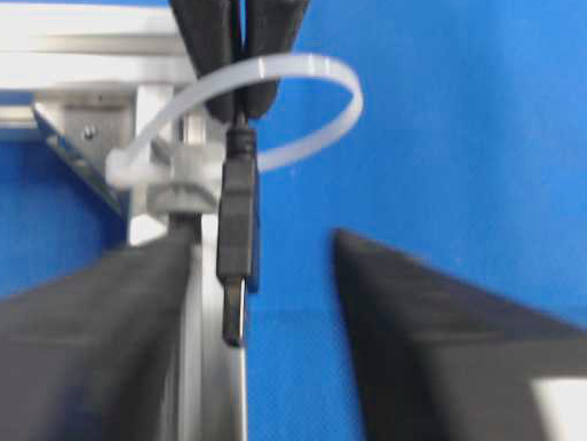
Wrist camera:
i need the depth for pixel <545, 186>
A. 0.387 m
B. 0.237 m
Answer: B
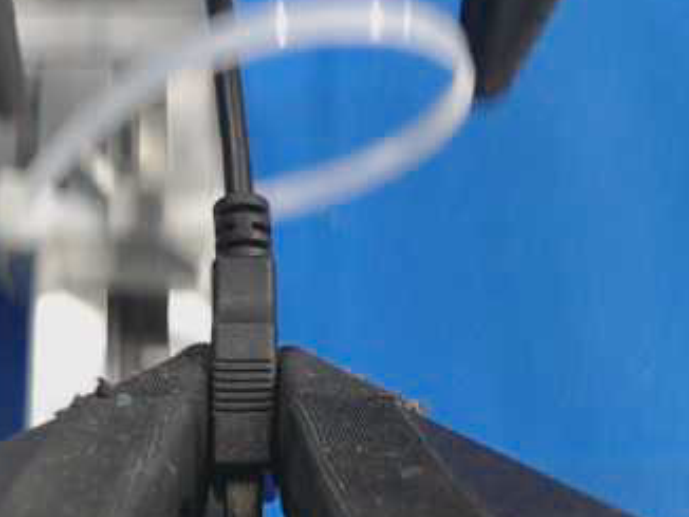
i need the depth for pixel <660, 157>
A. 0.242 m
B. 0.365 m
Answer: A
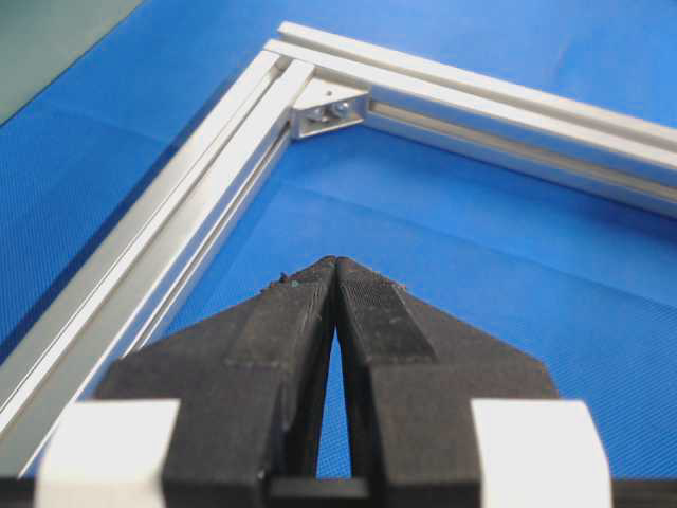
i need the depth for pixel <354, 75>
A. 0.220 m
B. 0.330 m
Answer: B
